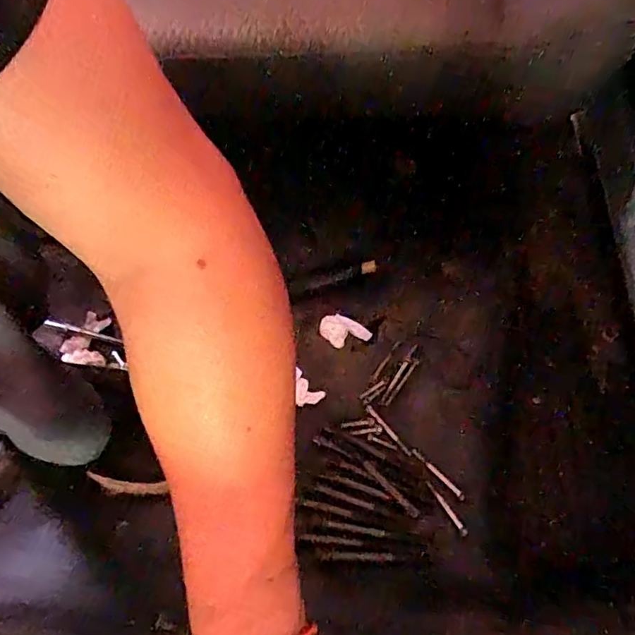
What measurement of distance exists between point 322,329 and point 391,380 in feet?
0.329

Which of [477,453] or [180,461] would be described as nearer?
[180,461]

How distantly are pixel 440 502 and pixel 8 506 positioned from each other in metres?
0.402

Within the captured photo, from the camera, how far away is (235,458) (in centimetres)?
25.6

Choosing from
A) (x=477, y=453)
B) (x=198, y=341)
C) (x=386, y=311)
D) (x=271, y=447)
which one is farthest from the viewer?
(x=386, y=311)

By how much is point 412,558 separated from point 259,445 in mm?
268

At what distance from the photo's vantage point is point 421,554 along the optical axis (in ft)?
1.494

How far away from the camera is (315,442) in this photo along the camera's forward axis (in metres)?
0.524

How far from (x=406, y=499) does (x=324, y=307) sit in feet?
0.790

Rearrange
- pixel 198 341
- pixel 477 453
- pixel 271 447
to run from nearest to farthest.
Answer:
pixel 198 341 < pixel 271 447 < pixel 477 453

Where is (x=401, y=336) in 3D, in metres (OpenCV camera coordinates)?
(0.096, 0.023, 0.589)

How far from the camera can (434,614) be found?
1.371 feet

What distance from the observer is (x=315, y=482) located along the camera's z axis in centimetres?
50.0

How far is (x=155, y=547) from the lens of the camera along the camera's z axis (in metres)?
0.450

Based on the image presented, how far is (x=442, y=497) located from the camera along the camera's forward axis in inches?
19.17

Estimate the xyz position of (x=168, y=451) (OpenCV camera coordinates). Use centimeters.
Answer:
(-7.6, 6.9, 27.0)

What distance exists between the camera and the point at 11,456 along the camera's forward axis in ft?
1.766

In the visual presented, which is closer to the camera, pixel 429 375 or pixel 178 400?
pixel 178 400

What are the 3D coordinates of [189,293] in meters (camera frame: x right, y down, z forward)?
(-0.056, -0.010, 0.232)

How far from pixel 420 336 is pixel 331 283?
0.125 m

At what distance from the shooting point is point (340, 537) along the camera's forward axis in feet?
1.541

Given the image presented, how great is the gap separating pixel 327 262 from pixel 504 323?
21.7 centimetres

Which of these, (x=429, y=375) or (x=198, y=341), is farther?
(x=429, y=375)
